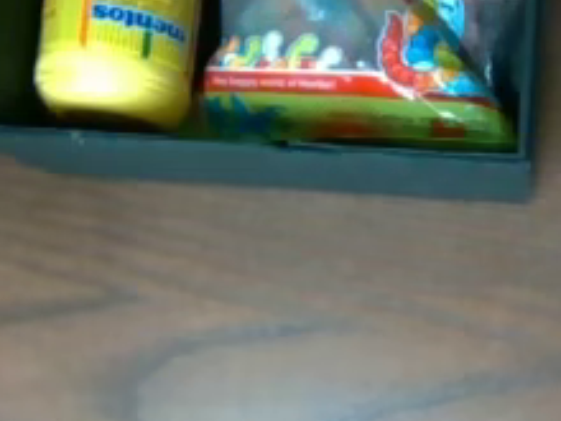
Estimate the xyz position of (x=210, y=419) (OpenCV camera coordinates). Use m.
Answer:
(-0.029, 0.088, 0.356)

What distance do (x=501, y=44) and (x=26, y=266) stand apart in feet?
0.735

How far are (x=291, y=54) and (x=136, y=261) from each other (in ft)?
0.375

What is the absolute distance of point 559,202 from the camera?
0.330m

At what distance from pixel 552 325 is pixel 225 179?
147 mm

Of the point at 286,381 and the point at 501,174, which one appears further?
the point at 286,381

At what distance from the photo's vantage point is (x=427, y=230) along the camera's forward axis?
34.3cm

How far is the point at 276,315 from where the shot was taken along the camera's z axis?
13.98 inches

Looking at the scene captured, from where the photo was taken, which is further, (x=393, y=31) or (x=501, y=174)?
(x=393, y=31)

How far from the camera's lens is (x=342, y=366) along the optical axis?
344 mm

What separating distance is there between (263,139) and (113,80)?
59 millimetres

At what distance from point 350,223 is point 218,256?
2.31 inches

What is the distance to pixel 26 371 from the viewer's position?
1.252 feet

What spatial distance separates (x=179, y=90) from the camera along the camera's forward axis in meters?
0.337

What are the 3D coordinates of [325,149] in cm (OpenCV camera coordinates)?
(1.5, -2.0, 27.9)

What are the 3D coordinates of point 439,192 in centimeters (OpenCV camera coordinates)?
(6.3, -0.7, 32.6)

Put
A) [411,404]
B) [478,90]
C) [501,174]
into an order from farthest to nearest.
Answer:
[411,404] > [478,90] > [501,174]

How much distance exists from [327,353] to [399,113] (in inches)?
4.09

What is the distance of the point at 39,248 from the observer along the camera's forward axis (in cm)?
38.8

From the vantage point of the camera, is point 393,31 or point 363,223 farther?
point 363,223

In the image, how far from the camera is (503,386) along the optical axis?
12.78 inches

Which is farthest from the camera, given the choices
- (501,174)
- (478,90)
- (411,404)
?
(411,404)

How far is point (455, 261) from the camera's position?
0.338 m
